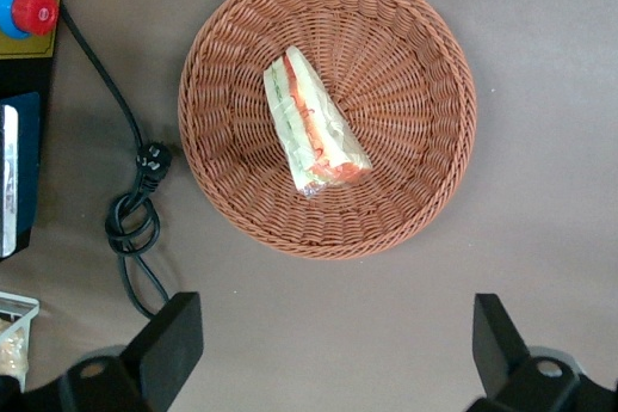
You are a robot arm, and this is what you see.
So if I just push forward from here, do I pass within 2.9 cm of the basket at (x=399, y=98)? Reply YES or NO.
NO
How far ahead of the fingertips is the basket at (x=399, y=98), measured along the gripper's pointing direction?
The basket at (x=399, y=98): 0.339 m.
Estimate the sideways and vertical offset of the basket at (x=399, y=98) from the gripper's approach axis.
Go 0.039 m to the right and 0.053 m up.
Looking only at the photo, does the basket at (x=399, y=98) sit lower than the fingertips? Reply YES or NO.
NO.
